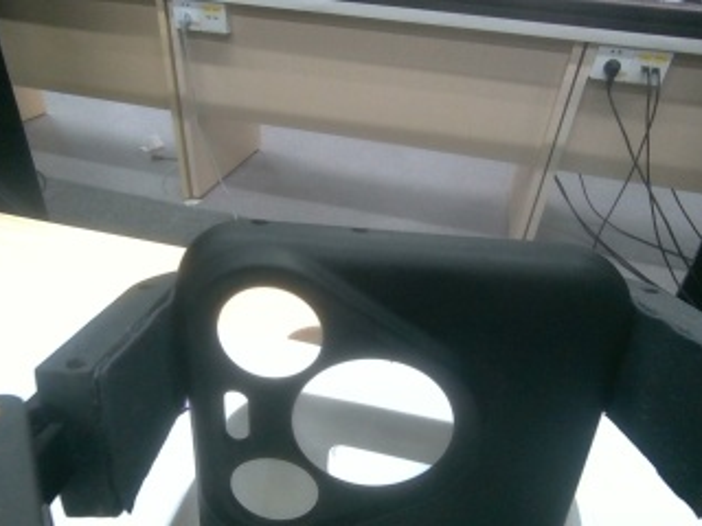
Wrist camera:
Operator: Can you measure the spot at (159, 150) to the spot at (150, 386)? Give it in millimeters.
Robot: 2242
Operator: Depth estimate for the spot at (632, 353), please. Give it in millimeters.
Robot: 83
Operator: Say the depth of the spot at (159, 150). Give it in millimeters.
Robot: 2097
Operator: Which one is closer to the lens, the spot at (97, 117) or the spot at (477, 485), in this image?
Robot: spot at (477, 485)
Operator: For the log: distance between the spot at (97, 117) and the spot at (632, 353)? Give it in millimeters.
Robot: 2636
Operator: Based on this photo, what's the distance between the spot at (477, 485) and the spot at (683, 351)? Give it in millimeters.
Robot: 41
